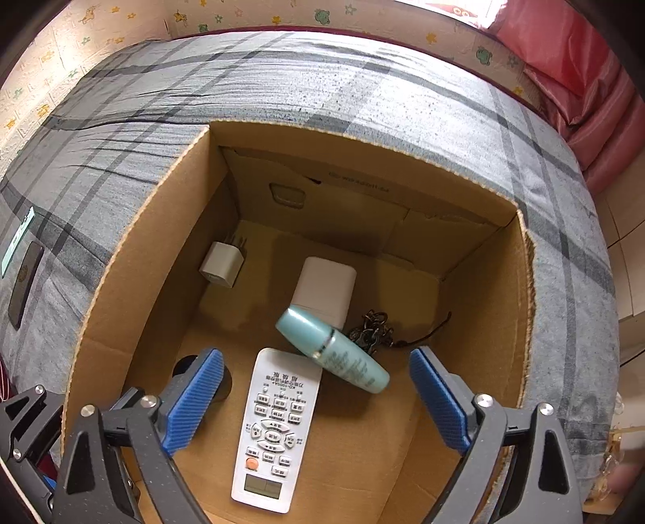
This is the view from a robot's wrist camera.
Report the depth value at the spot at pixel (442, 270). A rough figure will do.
That's 205 millimetres.
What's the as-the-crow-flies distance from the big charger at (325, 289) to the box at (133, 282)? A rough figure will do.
About 130 millimetres, straight-line.
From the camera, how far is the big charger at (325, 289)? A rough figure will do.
It's about 183 millimetres away.
